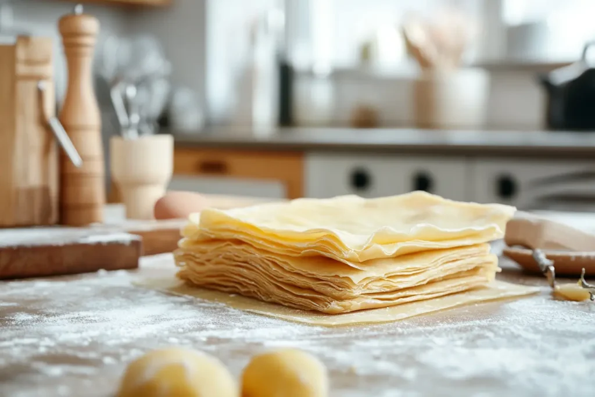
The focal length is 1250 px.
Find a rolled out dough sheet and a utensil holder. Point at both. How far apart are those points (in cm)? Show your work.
Rolled out dough sheet: at (341, 318), depth: about 91.2 cm
Utensil holder: at (142, 171), depth: about 130.2 cm
Difference in the image plane: about 22.6 cm
Depth difference = 130.2 - 91.2 = 39.0 cm
Distance = sqrt(difference in the image plane^2 + depth difference^2) = sqrt(22.6^2 + 39.0^2) = 45.1 cm
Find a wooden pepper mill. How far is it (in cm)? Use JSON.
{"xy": [81, 124], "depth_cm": 121.5}
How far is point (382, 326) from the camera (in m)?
0.902
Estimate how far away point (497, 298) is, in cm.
98.3
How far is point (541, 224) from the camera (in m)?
1.089
